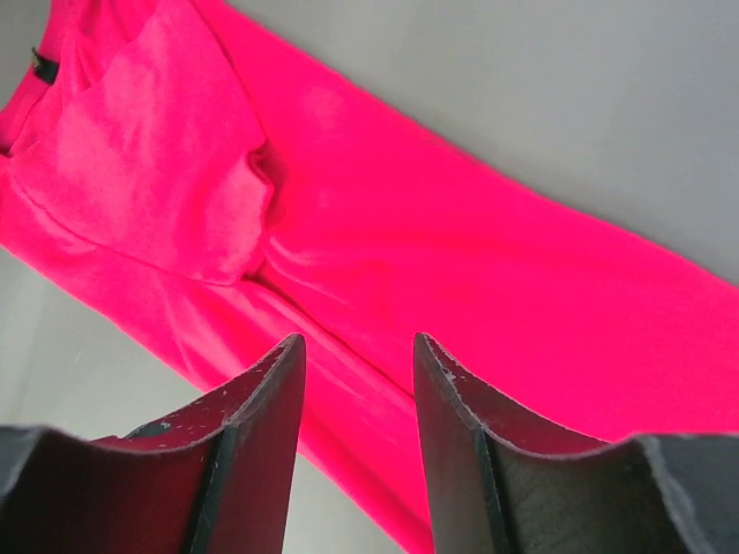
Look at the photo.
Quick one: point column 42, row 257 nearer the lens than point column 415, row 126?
No
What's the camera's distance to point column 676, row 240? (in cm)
Point column 676, row 240 sits 21.9 cm from the camera.
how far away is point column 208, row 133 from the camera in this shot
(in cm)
The estimated depth of point column 208, row 133 from the camera is 28.3 cm.
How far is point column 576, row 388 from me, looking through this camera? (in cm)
From the viewpoint of this photo, point column 576, row 388 is 22.8 cm away.
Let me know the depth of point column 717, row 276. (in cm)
The image puts point column 717, row 276 at a depth of 21.5 cm.
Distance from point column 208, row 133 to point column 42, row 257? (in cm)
The distance separating point column 42, row 257 and point column 208, row 133 is roughly 16.5 cm.
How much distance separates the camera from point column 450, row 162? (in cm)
From the viewpoint of this photo, point column 450, row 162 is 24.5 cm away.
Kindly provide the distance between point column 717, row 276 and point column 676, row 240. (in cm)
Measured in 3D, the distance from point column 717, row 276 to point column 676, row 240 is 2.5 cm.
